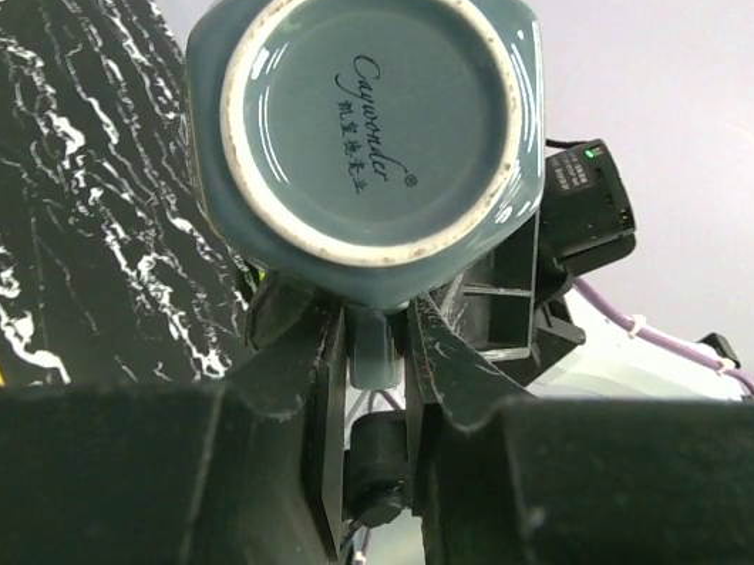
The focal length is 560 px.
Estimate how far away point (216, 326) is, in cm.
56.5
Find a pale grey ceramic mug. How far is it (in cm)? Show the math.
Position in the image: (366, 73)
Endpoints: (193, 126), (540, 100)
Span in the image = sqrt((540 - 193)^2 + (126 - 100)^2) = 348 px
Real span: about 6.6 cm
Distance = focal length * real span / span in the image = 560 * 6.6 / 348 = 10.6 cm
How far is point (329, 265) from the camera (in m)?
0.109
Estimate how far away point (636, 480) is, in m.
0.031
